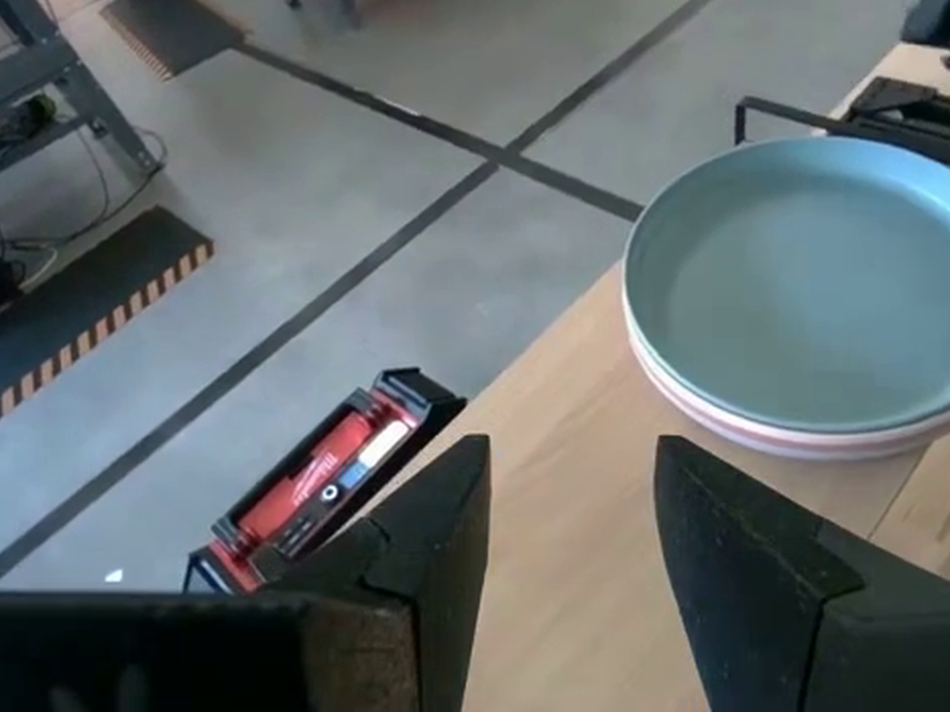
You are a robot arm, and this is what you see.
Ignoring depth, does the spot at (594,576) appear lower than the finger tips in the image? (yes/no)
Yes.
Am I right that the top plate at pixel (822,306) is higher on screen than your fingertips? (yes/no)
Yes.
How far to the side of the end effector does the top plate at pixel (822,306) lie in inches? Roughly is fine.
The arm's lateral step to align the jaws with the top plate is 6 inches to the right.
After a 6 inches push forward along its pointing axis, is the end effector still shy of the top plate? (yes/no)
Yes.
